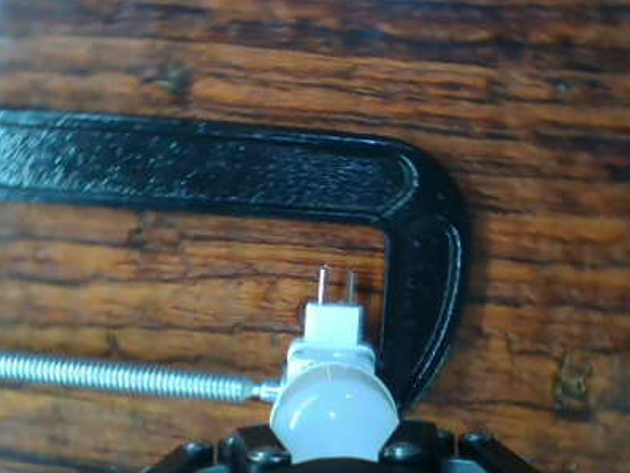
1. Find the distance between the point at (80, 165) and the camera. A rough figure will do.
Around 353 millimeters
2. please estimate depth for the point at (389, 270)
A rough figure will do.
Around 339 millimeters
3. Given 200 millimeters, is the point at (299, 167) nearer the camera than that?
No
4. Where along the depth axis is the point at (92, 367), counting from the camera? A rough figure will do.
Around 348 millimeters
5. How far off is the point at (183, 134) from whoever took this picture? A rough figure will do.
Around 349 millimeters
